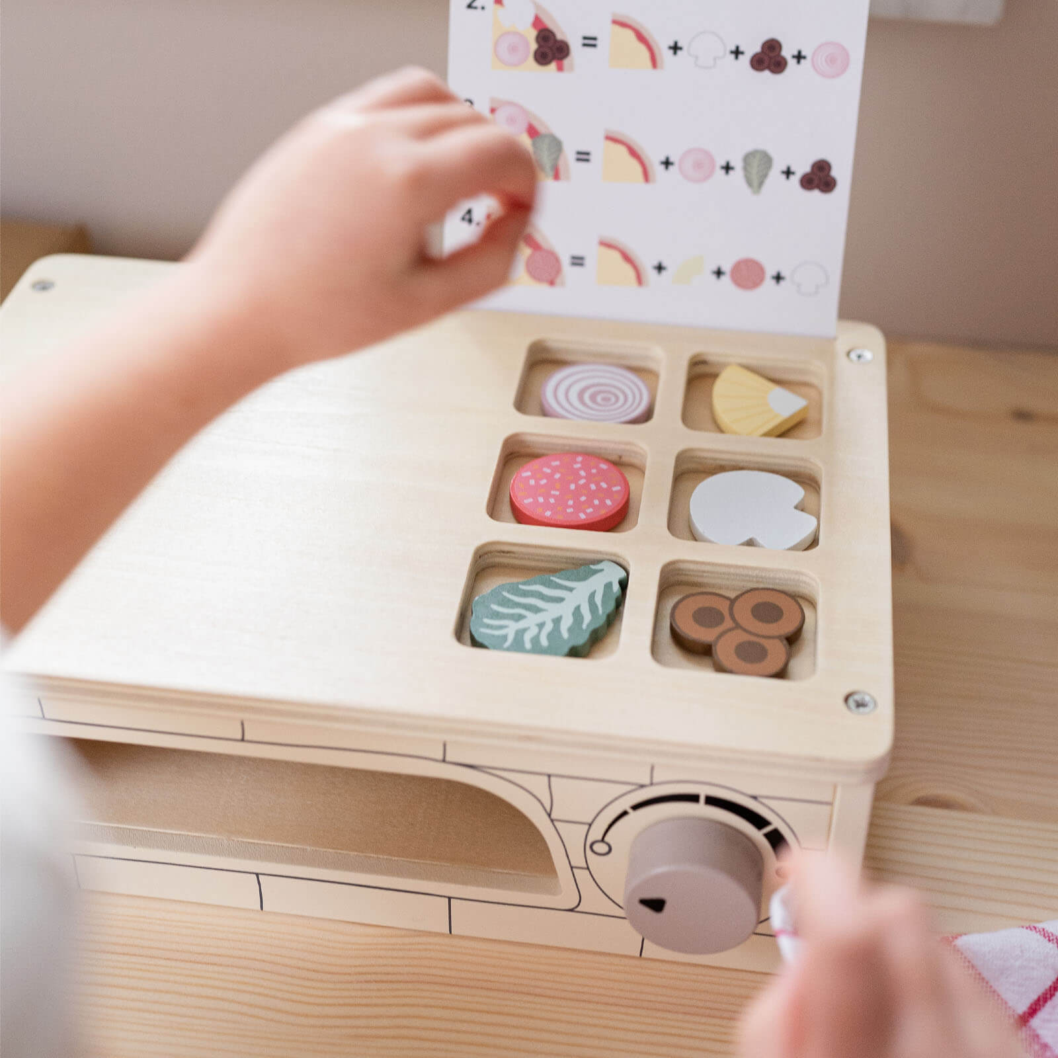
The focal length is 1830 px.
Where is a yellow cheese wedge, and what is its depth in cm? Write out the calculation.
Pixel: (754, 405)
Opposite edges: (713, 391), (803, 418)
Size in pixels = √((803 - 713)² + (418 - 391)²) = 94 px
Physical size ≈ 2.8 cm
Distance from the camera = focal length × physical size / size in pixels = 1830 × 2.8 / 94 = 54.5 cm
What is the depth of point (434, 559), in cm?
48.9
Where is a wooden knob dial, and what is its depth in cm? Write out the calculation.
Pixel: (693, 886)
Opposite edges: (629, 859), (759, 911)
Size in pixels = √((759 - 629)² + (911 - 859)²) = 140 px
Physical size ≈ 3.4 cm
Distance from the camera = focal length × physical size / size in pixels = 1830 × 3.4 / 140 = 44.4 cm
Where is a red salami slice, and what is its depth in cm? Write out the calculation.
Pixel: (570, 492)
Opposite edges: (511, 490), (629, 494)
Size in pixels = √((629 - 511)² + (494 - 490)²) = 118 px
Physical size ≈ 3.3 cm
Distance from the camera = focal length × physical size / size in pixels = 1830 × 3.3 / 118 = 51.2 cm
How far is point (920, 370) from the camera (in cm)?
67.9
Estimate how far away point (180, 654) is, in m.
0.459
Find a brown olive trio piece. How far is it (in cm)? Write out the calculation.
Pixel: (740, 629)
Opposite edges: (669, 622), (799, 635)
Size in pixels = √((799 - 669)² + (635 - 622)²) = 131 px
Physical size ≈ 3.4 cm
Distance from the camera = focal length × physical size / size in pixels = 1830 × 3.4 / 131 = 47.5 cm
